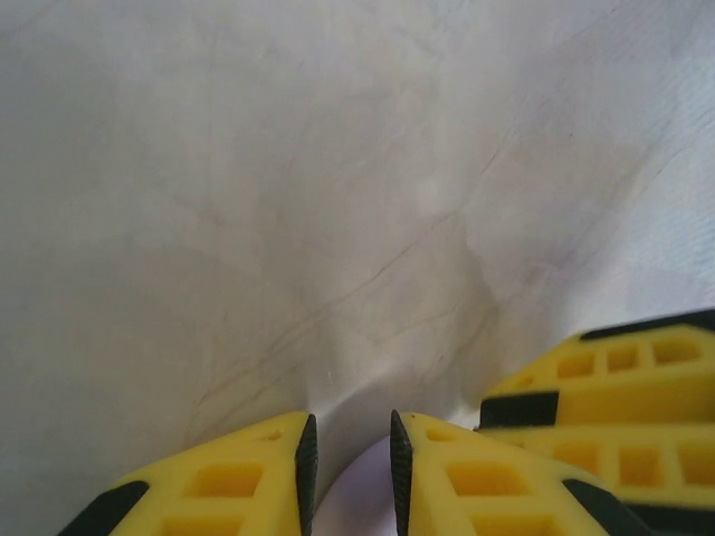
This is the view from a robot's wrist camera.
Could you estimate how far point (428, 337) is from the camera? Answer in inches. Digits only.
4
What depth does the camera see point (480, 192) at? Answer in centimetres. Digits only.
11
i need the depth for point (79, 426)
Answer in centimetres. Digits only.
7
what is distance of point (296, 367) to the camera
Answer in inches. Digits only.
3
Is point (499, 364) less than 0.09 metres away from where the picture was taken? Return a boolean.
False
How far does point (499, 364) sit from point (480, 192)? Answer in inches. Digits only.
2
